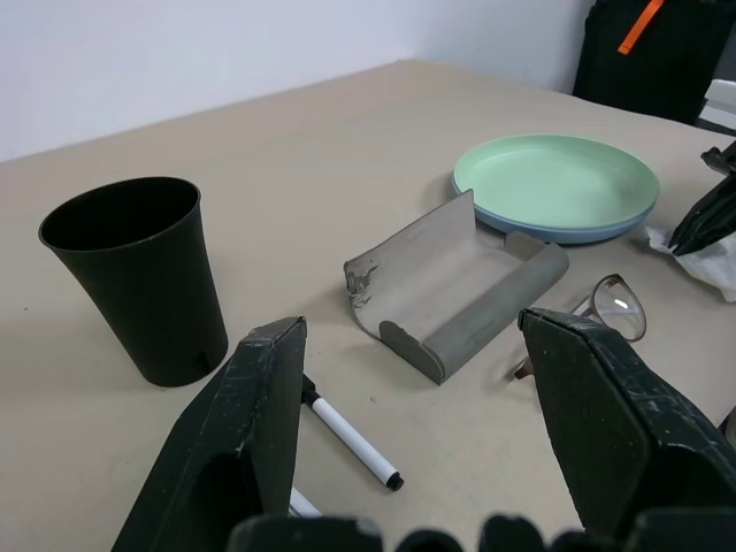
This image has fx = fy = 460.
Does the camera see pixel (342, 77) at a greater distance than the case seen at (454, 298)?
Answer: Yep
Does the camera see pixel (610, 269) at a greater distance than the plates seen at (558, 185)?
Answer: Nope
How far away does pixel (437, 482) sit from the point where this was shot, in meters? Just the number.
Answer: 0.231
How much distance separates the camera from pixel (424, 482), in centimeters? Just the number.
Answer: 23.1
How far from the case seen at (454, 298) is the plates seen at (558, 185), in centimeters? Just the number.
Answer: 20.6
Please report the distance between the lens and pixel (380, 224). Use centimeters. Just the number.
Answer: 41.9
